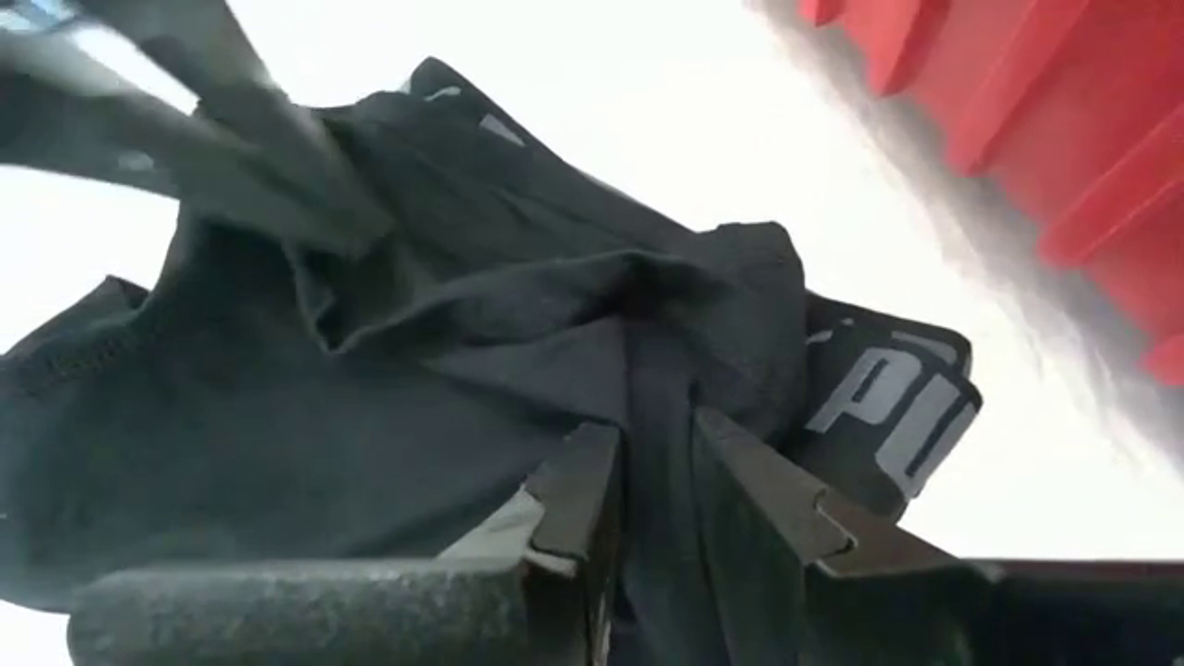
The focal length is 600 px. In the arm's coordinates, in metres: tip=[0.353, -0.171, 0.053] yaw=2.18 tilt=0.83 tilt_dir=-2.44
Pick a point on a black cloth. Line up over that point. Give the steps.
Black cloth: pixel (659, 417)
Where the gripper would land: (653, 445)
Offset right in the picture ≈ 0.002 m
Offset up in the picture ≈ 0.006 m
Picture right, in the arm's axes = (cos(yaw), sin(yaw)) = (cos(2.18), sin(2.18)) = (-0.572, 0.820)
Picture up, in the arm's axes = (-sin(yaw), cos(yaw)) = (-0.820, -0.572)
Move = offset right · picture right + offset up · picture up = 0.002 · (-0.572, 0.820) + 0.006 · (-0.820, -0.572) = (-0.006, -0.002) m
New position = tip + move = (0.353, -0.171) + (-0.006, -0.002) = (0.347, -0.173) m
Distance to move = √((-0.006)² + (-0.002)²) = 0.006 m
Lined up to begin with (within 0.02 m)? 0.006 < 0.02, so yes
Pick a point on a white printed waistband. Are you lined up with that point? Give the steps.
White printed waistband: pixel (888, 417)
Where the gripper would land: (653, 445)
Offset right in the picture ≈ 0.046 m
Offset up in the picture ≈ 0.005 m
Picture right, in the arm's axes = (cos(yaw), sin(yaw)) = (cos(2.18), sin(2.18)) = (-0.572, 0.820)
Picture up, in the arm's axes = (-sin(yaw), cos(yaw)) = (-0.820, -0.572)
Move = offset right · picture right + offset up · picture up = 0.046 · (-0.572, 0.820) + 0.005 · (-0.820, -0.572) = (-0.030, 0.035) m
New position = tip + move = (0.353, -0.171) + (-0.030, 0.035) = (0.323, -0.136) m
Distance to move = √((-0.030)² + 0.035²) = 0.046 m
Lined up (within 0.02 m)? 0.046 ≥ 0.02, so no
